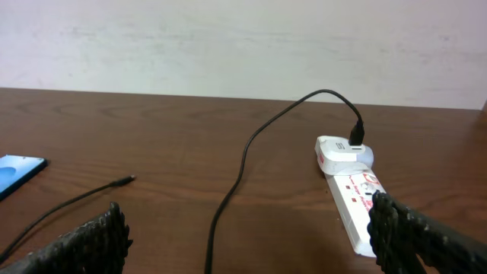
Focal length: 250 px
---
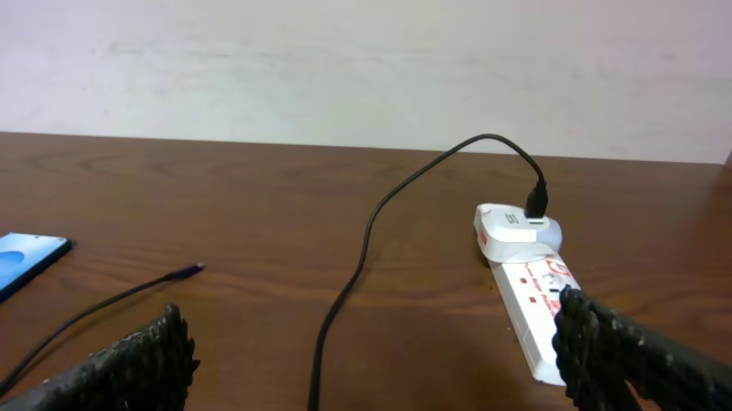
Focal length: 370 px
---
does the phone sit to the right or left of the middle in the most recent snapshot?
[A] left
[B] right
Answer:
[A]
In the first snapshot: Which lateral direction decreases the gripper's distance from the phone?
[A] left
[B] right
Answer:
[A]
